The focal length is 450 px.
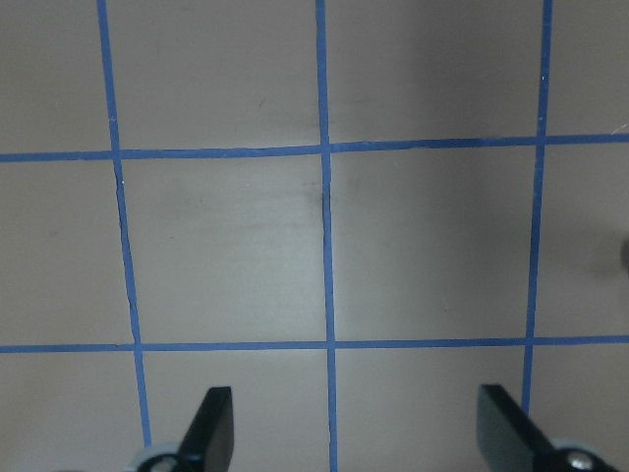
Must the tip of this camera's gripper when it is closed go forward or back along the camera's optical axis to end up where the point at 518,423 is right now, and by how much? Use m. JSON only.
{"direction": "back", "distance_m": 0.039}

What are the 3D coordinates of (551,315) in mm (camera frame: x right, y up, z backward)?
(280, -96, -545)

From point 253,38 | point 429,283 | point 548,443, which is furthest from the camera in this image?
point 429,283

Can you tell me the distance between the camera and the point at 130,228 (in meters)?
0.54

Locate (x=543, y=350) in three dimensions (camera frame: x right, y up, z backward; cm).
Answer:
(27.3, -14.1, -55.3)

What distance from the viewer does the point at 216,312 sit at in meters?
0.56

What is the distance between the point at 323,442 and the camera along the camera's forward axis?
58.6 cm

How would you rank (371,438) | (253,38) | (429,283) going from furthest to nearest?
(371,438) → (429,283) → (253,38)

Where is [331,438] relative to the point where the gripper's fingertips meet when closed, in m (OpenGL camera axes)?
(0.005, -0.202, -0.424)

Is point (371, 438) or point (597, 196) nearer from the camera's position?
point (597, 196)

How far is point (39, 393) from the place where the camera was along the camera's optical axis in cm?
58.6

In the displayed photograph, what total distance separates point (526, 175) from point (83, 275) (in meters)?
0.54

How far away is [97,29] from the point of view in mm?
502

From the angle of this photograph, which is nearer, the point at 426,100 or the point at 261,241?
the point at 426,100

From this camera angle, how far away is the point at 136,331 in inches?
22.30

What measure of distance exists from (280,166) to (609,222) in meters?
0.39

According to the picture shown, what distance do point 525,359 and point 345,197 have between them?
29.8cm

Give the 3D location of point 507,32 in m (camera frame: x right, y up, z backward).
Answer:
(0.204, 0.218, -0.489)

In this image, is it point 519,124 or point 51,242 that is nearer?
point 519,124

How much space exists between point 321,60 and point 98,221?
322mm

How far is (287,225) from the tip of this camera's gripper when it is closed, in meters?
0.39

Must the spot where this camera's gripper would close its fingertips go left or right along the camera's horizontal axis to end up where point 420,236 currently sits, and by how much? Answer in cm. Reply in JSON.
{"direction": "right", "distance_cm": 10.7}

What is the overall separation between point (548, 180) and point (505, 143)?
0.07 meters

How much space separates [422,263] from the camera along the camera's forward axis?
53.9cm

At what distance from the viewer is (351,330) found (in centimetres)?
55.7

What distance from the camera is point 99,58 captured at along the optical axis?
0.51 metres

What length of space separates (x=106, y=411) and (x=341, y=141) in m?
0.46
